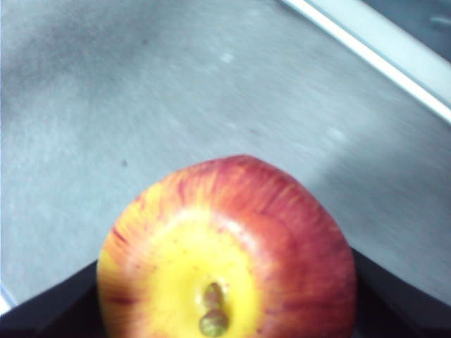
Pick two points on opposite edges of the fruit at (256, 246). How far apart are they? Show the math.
True size ≈ 6.3 cm
Edge pixels: (103, 246), (348, 246)
Size in pixels = 348 - 103 = 245 px
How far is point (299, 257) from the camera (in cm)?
7.3
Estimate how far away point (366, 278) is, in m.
0.086
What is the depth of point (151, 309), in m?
0.075
